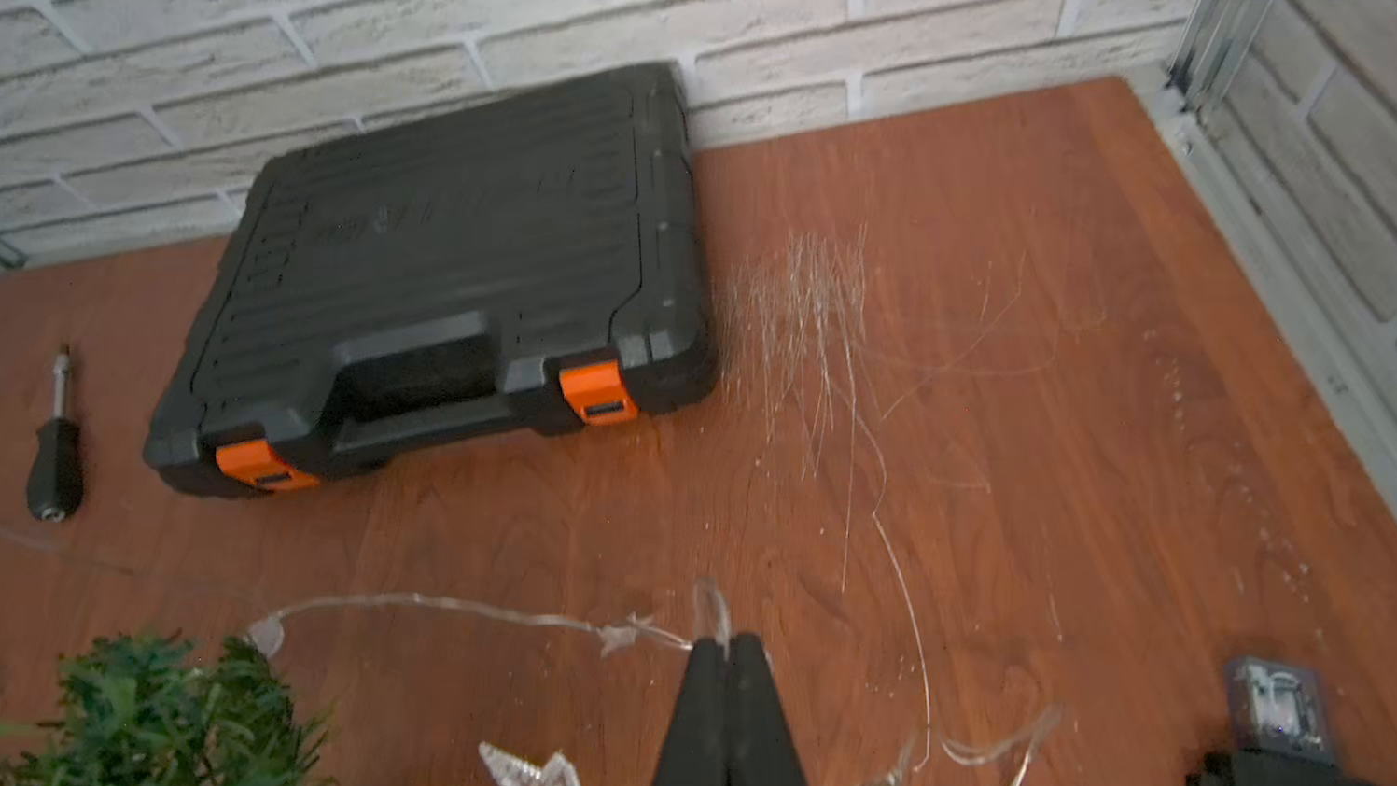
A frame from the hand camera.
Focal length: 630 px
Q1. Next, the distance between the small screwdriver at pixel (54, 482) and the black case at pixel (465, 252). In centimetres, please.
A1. That's roughly 35.6 centimeters.

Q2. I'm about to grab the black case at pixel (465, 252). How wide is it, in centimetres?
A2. Probably around 35.7 centimeters.

